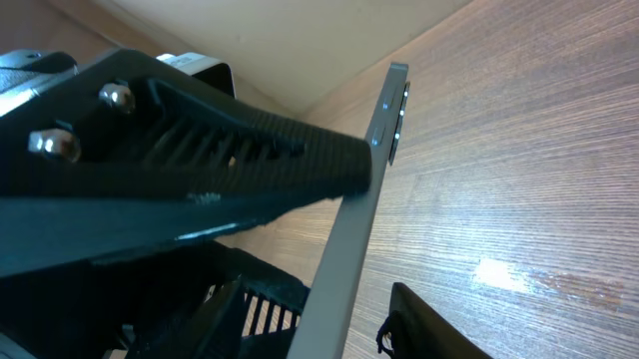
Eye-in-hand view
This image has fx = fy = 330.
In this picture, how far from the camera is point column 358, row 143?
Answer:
7.4 cm.
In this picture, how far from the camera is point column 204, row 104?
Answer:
8.0 cm.
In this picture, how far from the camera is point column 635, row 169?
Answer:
20.1 cm.
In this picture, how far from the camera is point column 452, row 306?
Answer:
25.8 cm.
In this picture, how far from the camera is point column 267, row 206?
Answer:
6.4 cm.
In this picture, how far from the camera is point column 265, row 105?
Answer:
93.4 cm.
